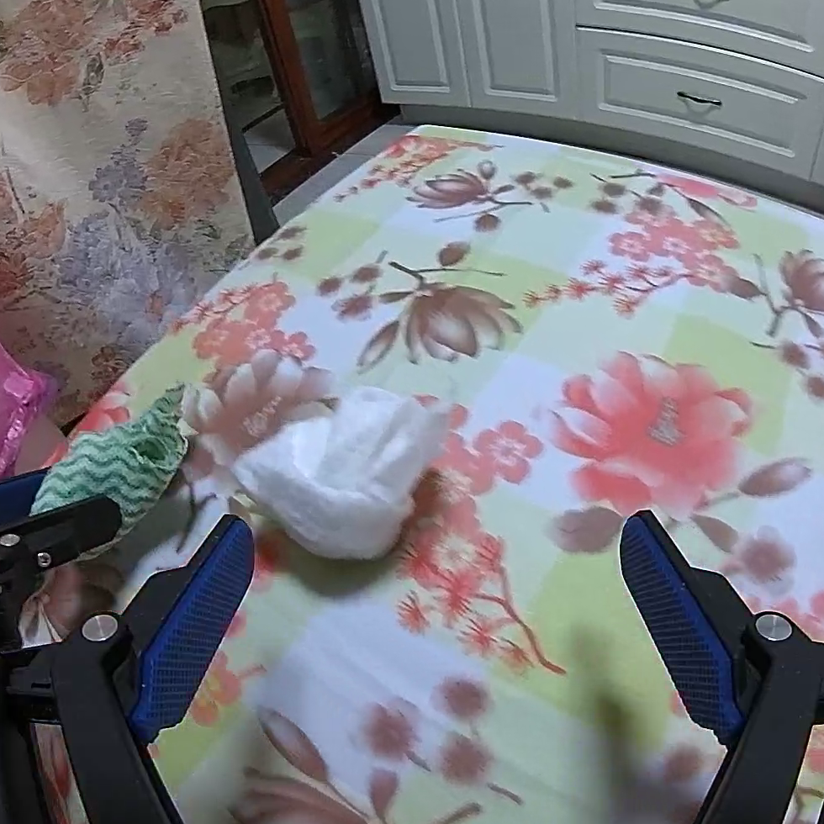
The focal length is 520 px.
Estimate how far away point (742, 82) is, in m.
1.038
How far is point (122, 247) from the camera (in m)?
0.440
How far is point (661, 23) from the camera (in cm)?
104.2
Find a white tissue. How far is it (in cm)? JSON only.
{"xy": [339, 477], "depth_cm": 14.3}
